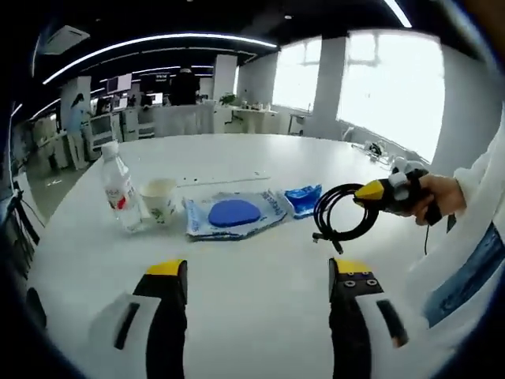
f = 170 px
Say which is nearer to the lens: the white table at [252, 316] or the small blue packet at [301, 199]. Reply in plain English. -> Between the white table at [252, 316] and the small blue packet at [301, 199], the one more in the foreground is the white table.
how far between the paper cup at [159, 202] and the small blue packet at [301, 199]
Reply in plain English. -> The vector from the paper cup at [159, 202] to the small blue packet at [301, 199] has a length of 32.0 centimetres.
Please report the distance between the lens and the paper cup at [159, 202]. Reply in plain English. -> The paper cup at [159, 202] has a depth from the camera of 25.1 centimetres.
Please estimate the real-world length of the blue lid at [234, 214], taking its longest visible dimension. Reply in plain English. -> The actual length of the blue lid at [234, 214] is close to 10.9 centimetres.
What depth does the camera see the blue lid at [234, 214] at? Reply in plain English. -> The blue lid at [234, 214] sits 33.8 centimetres from the camera.
